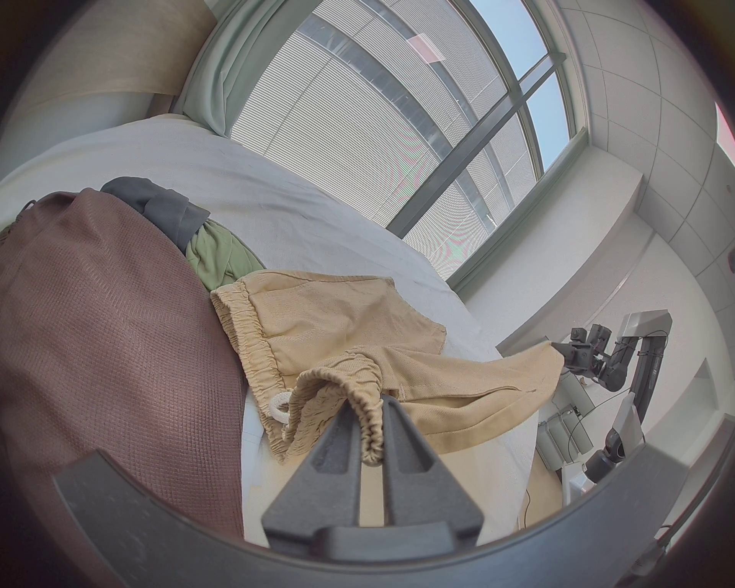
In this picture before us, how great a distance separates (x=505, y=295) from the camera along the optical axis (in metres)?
1.81

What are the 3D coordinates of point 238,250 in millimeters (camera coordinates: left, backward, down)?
(159, -215, -54)

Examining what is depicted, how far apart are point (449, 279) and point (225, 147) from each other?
2.12m

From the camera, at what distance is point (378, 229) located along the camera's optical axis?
117.9 centimetres

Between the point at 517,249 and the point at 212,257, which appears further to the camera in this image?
the point at 517,249

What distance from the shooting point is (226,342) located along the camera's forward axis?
0.15 meters

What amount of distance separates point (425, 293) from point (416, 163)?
1054 mm

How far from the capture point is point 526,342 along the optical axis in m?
2.00

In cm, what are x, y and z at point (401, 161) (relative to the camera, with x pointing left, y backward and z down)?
(-23.5, -119.6, -91.2)

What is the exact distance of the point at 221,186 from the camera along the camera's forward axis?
331 millimetres

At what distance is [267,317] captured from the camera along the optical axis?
0.599ft

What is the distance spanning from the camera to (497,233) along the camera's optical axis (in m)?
1.77

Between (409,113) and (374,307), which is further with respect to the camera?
(409,113)

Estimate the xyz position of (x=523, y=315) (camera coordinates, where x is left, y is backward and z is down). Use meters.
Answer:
(-1.555, -1.659, 0.208)

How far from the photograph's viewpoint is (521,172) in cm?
150.8

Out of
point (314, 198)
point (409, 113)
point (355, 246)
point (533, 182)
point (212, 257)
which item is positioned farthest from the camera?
point (533, 182)

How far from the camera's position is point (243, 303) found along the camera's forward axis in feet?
0.55

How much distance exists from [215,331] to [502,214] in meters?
2.48

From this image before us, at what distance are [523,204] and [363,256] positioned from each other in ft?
6.78

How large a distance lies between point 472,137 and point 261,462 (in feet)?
6.14

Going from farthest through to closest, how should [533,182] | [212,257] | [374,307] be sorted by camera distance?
[533,182]
[374,307]
[212,257]

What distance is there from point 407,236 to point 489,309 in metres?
1.21
